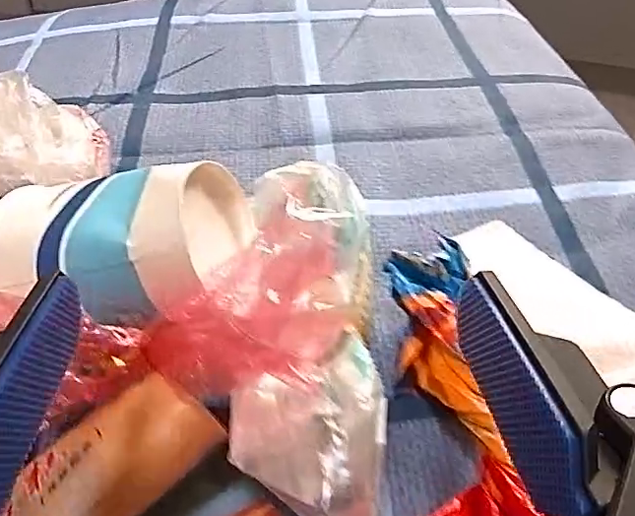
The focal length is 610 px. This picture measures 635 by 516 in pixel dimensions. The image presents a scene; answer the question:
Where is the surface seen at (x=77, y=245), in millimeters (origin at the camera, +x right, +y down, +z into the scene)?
(-75, -2, 181)

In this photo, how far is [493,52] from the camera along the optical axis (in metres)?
0.379

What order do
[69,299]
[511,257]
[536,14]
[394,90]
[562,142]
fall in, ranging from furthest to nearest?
1. [536,14]
2. [394,90]
3. [562,142]
4. [511,257]
5. [69,299]

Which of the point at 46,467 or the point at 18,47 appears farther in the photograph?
the point at 18,47

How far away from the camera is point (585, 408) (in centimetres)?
8.0

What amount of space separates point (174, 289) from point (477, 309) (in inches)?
3.69

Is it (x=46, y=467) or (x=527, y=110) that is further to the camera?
(x=527, y=110)

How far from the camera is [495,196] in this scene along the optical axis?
28.4 centimetres

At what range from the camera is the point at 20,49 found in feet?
1.332

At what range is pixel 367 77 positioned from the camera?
0.362m

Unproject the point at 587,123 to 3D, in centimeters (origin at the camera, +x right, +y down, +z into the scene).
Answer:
(15.7, -7.0, 32.2)

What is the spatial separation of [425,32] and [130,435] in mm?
347

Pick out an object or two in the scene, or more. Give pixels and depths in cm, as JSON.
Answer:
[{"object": "paper cup", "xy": [118, 235], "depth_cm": 17.8}]

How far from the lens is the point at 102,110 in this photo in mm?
343

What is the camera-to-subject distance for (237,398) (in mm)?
167

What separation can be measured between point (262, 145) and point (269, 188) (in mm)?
98

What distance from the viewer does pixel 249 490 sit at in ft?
0.615

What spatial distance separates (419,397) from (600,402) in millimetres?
139
